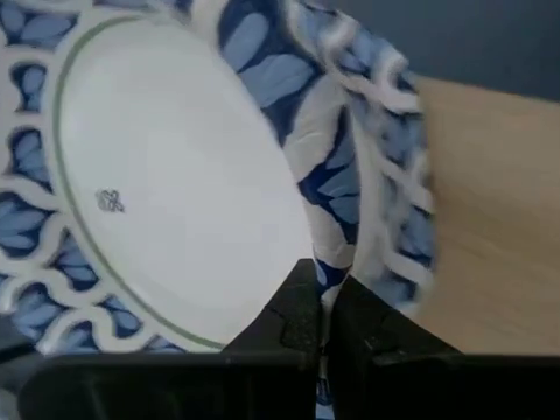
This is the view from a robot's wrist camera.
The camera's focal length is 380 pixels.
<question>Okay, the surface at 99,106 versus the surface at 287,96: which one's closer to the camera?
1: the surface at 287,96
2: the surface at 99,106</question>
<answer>1: the surface at 287,96</answer>
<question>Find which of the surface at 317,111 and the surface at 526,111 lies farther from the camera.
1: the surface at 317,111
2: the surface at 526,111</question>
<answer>2: the surface at 526,111</answer>
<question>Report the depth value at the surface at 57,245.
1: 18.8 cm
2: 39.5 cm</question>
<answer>1: 18.8 cm</answer>
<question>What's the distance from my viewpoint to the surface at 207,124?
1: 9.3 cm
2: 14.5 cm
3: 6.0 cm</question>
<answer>2: 14.5 cm</answer>
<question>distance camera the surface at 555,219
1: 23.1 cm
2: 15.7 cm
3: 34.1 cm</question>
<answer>2: 15.7 cm</answer>
